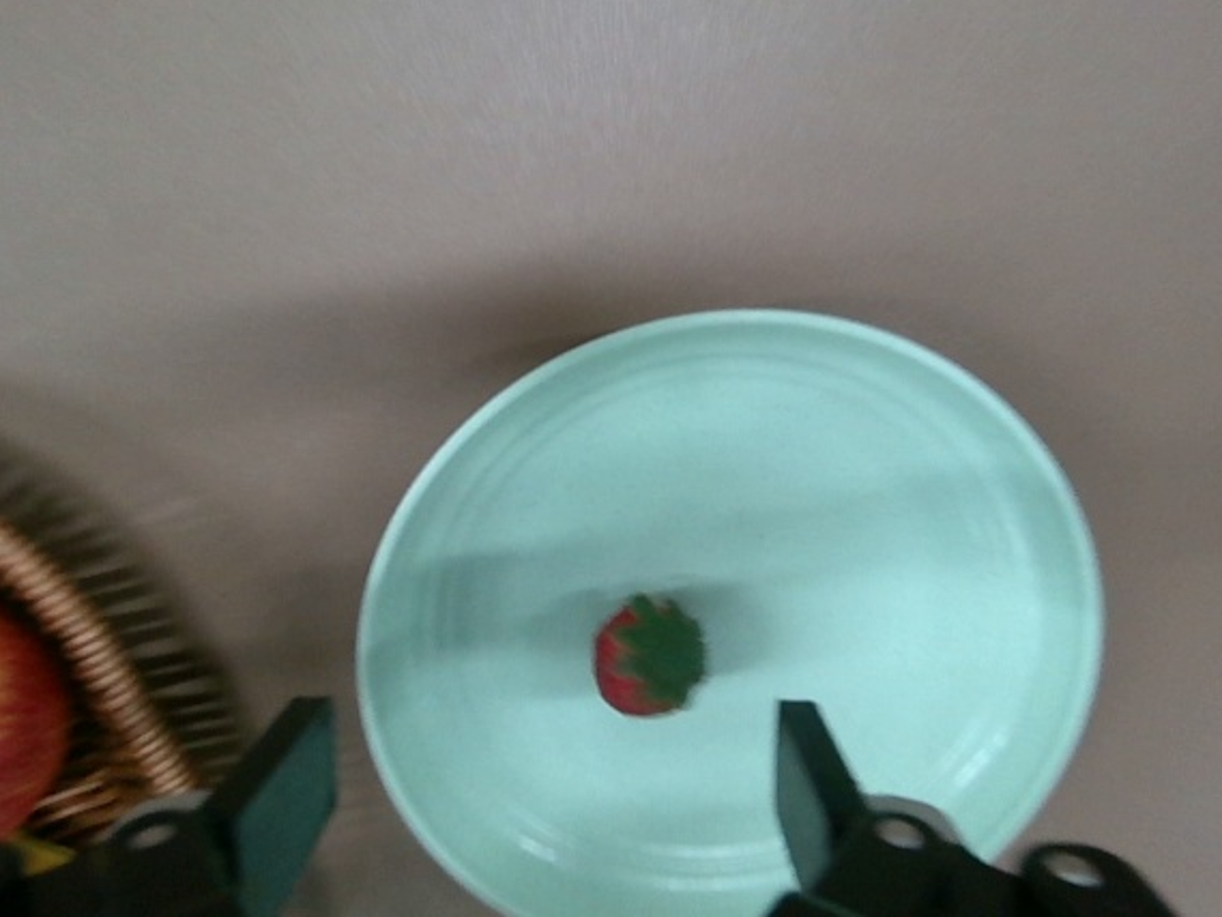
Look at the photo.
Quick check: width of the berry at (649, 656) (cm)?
3.3 cm.
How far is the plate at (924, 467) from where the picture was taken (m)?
0.225 m.
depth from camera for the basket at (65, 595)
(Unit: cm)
19.9 cm.
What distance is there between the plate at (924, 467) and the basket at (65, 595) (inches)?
8.7 in.
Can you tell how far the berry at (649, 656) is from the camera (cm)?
21.3 cm.
